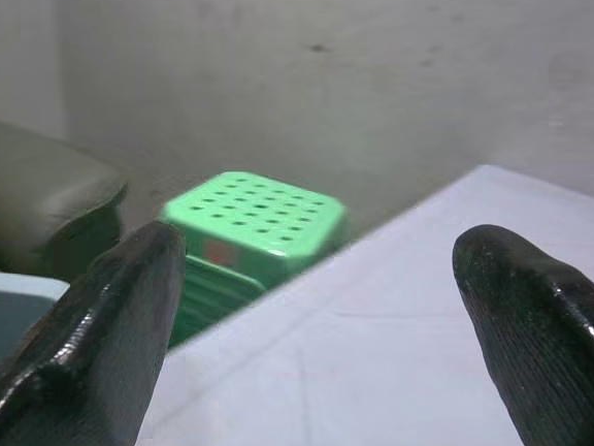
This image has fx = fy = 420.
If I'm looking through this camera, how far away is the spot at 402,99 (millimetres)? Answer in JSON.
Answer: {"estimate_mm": 783}
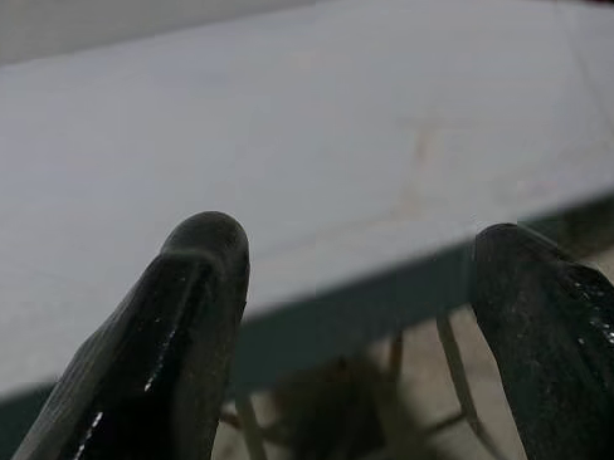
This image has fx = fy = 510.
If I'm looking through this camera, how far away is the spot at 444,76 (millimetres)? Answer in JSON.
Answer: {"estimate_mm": 426}
